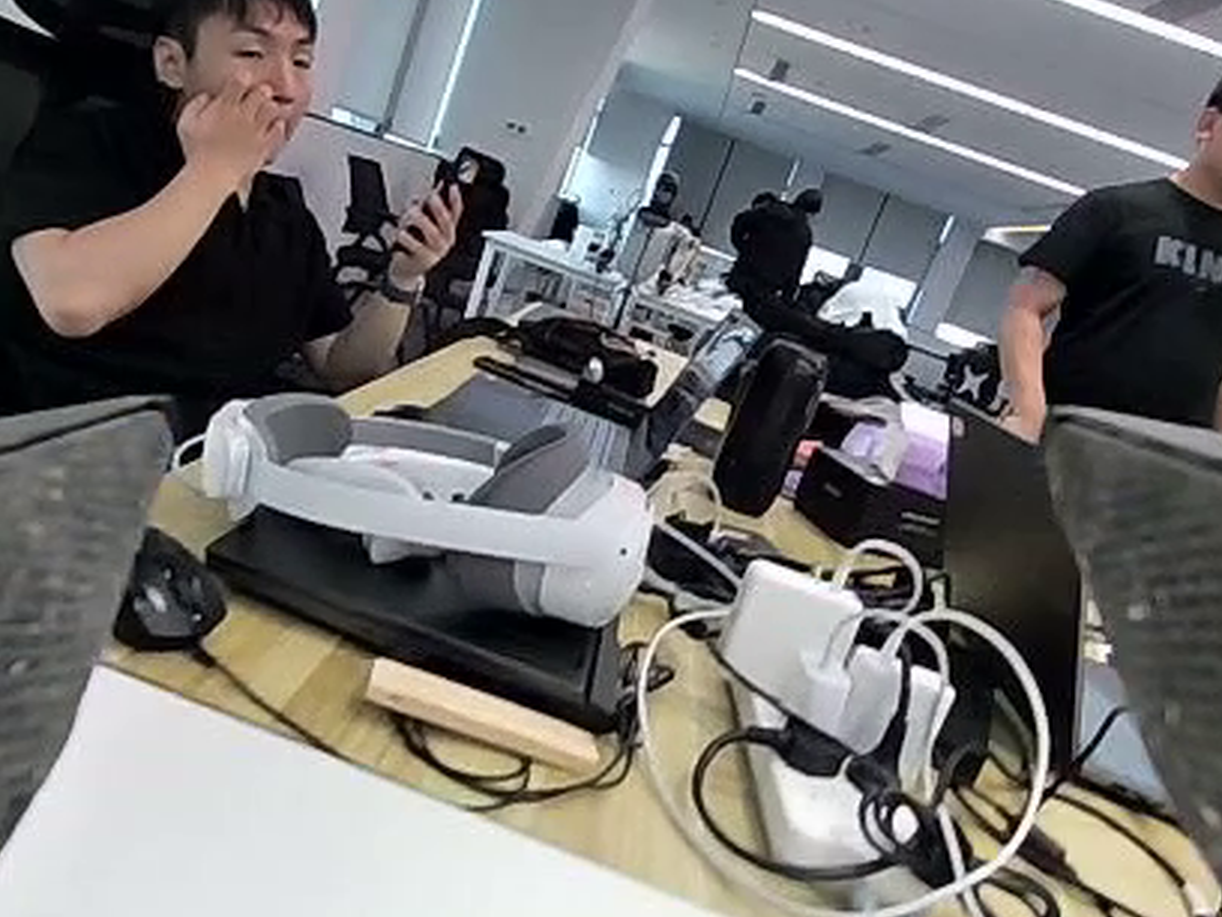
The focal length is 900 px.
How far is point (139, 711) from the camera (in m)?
0.419
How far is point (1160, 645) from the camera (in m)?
0.071
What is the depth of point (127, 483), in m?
0.083
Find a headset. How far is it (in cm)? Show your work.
Position in the image: (537, 531)
Edge pixels: (204, 460), (646, 539)
Size in the image = sqrt((646 - 204)^2 + (539 - 460)^2) = 449 px
Actual size ≈ 28.6 cm
Distance = focal length * actual size / size in the image = 900 * 28.6 / 449 = 57.3 cm
